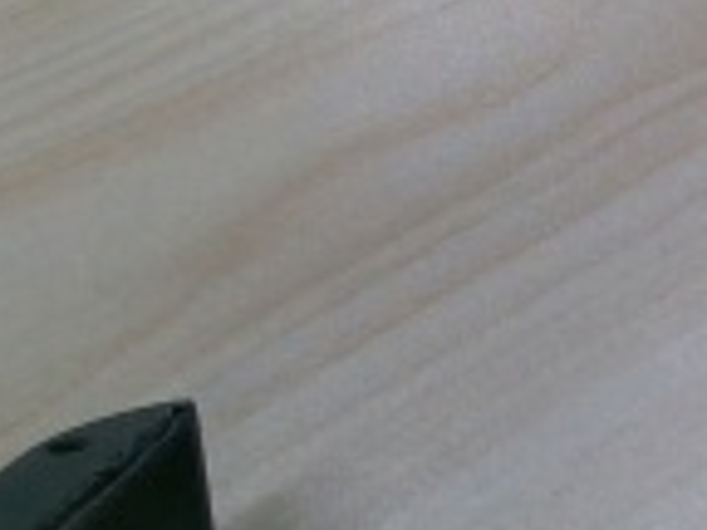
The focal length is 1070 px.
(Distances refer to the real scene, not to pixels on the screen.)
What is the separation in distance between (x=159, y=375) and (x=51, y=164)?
3.2 centimetres

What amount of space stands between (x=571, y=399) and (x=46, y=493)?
5.2 cm

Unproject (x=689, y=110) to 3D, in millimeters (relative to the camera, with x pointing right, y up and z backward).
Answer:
(39, 18, -121)

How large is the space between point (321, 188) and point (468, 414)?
0.110 ft

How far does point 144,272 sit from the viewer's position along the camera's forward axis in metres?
0.125

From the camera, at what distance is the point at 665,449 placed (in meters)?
0.101

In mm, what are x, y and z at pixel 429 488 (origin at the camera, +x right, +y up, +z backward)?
(7, -22, -104)

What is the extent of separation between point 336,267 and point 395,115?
0.070 feet

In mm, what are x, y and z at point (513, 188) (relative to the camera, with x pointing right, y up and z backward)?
(18, 9, -121)

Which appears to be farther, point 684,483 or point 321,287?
point 321,287

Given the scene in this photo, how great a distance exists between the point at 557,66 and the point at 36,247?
6.3 cm

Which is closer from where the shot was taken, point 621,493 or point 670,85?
point 621,493

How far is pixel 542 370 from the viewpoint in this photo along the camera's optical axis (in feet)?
0.355

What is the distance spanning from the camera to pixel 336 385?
113 millimetres

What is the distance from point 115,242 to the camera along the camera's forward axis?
0.421ft

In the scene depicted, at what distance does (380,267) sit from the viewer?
119 mm

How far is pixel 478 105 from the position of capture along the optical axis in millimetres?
128

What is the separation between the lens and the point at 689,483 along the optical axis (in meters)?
0.098

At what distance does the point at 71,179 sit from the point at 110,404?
3.1cm

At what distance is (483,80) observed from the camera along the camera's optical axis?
0.130 metres

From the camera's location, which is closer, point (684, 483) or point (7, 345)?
point (684, 483)
